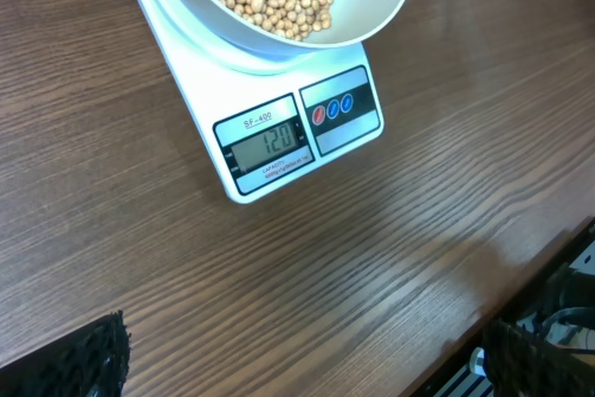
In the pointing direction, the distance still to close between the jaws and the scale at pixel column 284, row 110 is 21.3 cm.
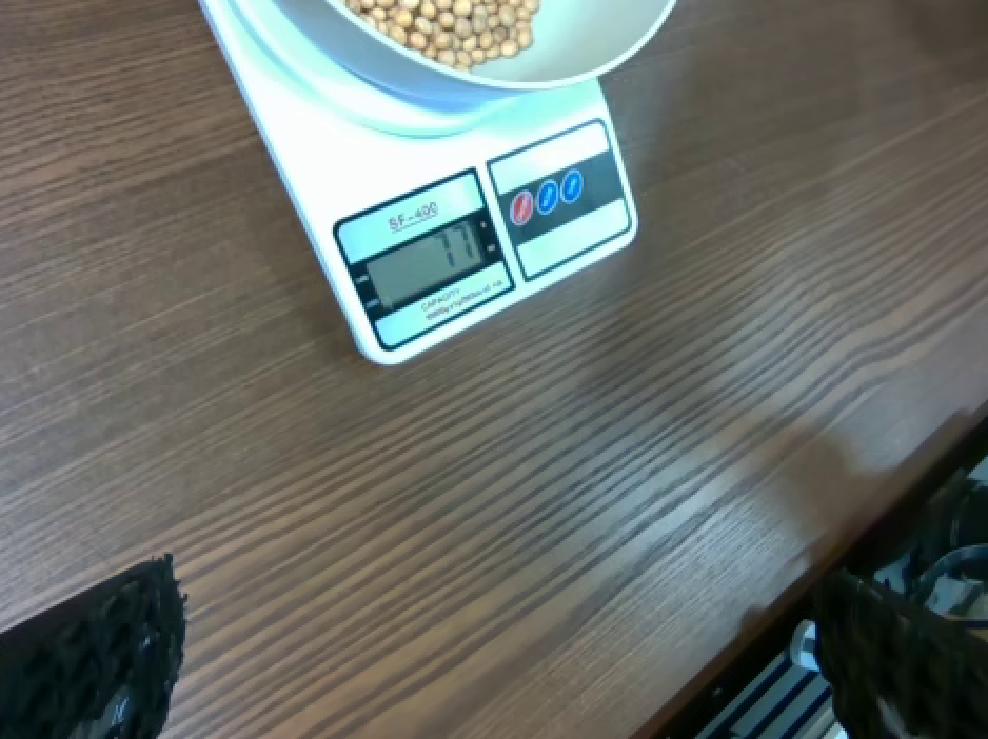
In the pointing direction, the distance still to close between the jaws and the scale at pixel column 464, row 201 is 21.4 cm.
